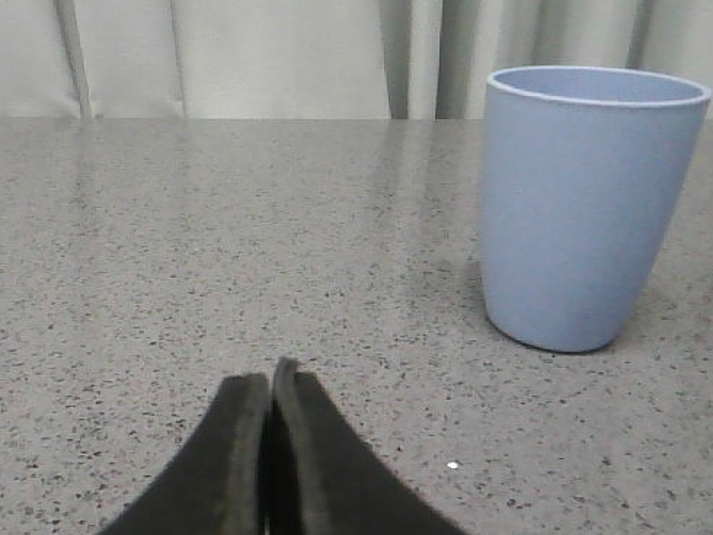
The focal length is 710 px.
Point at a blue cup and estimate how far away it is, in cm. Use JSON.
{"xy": [588, 146], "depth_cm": 24.8}
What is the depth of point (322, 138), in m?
0.61
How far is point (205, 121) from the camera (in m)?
0.67
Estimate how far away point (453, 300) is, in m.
0.34
